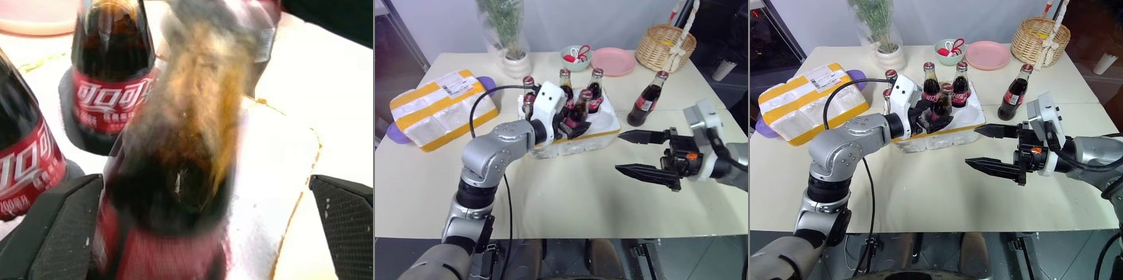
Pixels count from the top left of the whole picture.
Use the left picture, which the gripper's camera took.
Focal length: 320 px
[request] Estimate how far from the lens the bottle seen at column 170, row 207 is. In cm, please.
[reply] Maybe 9.3 centimeters.
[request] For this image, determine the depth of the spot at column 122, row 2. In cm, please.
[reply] Roughly 16.6 centimeters from the viewpoint.
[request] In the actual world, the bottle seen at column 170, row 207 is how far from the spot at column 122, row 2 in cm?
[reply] 12.0 centimeters or so.
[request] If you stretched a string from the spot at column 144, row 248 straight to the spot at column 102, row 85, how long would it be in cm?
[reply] roughly 11.3 centimeters
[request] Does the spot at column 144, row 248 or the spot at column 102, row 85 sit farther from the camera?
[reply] The spot at column 102, row 85 sits farther back.
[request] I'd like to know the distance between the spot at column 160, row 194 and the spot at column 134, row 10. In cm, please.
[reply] Around 11.8 centimeters.
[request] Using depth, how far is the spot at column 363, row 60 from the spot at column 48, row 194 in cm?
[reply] Best guess: 59.3 centimeters.
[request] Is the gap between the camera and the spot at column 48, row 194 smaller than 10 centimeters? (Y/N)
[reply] Y
